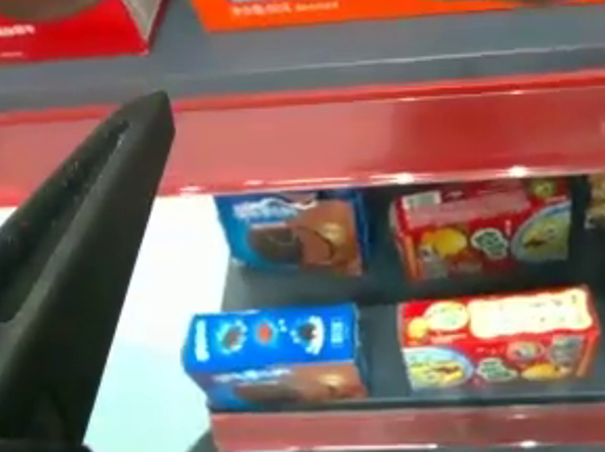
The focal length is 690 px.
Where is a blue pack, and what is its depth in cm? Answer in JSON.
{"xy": [266, 358], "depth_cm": 51.7}
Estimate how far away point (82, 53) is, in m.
0.258
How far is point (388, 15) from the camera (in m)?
0.253
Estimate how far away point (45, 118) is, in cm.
25.1
